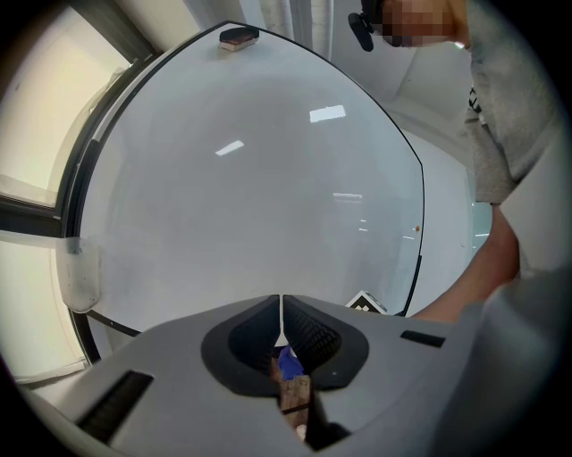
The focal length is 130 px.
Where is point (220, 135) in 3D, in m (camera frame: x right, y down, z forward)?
(-0.106, -0.154, 0.182)

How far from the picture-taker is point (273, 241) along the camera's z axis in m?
0.224

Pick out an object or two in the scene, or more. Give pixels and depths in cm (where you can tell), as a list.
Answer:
- whiteboard [250,178]: 20.6 cm
- eraser [239,37]

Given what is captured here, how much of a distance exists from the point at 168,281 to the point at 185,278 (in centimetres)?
3.0

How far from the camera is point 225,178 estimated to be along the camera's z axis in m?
0.191

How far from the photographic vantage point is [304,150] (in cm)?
24.1

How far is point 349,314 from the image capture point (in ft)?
0.218

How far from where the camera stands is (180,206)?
0.169 meters

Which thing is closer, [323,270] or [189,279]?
[189,279]

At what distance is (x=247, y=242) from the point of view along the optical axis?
0.208m

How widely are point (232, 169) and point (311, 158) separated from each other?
0.152 m

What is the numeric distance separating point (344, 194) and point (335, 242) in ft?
0.364

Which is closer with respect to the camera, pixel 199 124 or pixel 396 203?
pixel 199 124

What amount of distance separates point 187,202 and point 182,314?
0.185 m

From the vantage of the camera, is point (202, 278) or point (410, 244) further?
point (410, 244)

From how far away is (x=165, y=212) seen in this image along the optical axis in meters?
0.161

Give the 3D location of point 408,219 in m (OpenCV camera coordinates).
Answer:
(0.530, -0.042, 0.458)

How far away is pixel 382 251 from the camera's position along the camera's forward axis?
366 millimetres
